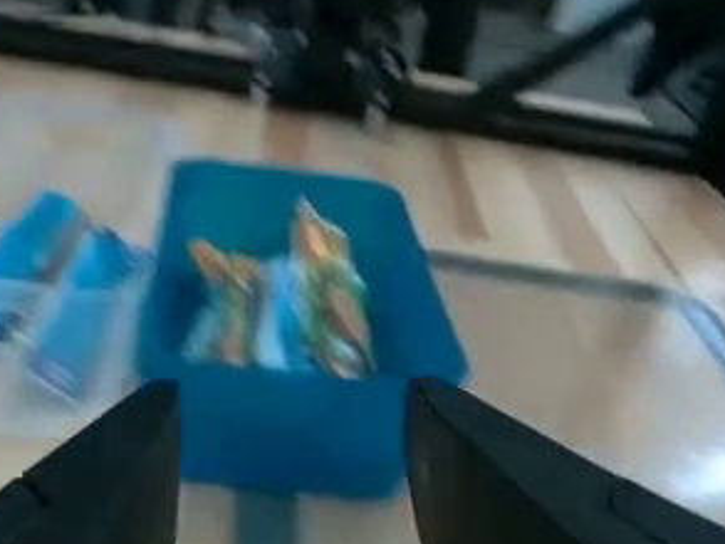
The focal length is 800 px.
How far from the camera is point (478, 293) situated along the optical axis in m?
0.519

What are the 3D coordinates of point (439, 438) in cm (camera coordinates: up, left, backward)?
(-1.9, -0.8, -9.4)

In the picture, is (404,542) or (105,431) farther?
(404,542)

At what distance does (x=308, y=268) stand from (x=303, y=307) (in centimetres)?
2.9

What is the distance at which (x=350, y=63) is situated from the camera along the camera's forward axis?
2.401 ft

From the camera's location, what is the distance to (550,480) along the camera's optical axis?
7.7 centimetres

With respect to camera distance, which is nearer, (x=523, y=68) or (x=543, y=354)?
(x=543, y=354)

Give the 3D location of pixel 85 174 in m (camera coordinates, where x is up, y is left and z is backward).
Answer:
(0.069, 0.193, -0.537)

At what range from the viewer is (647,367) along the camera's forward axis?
19.14 inches

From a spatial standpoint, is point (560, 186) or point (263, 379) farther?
point (560, 186)

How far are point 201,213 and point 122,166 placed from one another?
0.150m

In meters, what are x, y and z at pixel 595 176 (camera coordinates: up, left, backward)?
(0.084, -0.200, -0.749)

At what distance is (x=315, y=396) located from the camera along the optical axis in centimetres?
30.1

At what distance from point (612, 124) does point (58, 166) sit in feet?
1.783

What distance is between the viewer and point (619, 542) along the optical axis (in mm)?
66

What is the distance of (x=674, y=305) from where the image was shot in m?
0.562

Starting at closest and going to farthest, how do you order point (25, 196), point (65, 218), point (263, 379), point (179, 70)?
point (263, 379) → point (65, 218) → point (25, 196) → point (179, 70)

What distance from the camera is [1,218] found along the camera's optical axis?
0.464 m

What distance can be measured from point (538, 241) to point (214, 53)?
1.310 feet

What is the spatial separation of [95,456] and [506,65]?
0.758 meters

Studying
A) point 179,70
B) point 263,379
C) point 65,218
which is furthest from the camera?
point 179,70

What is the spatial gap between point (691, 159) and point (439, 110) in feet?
0.780

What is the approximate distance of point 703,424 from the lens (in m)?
0.449
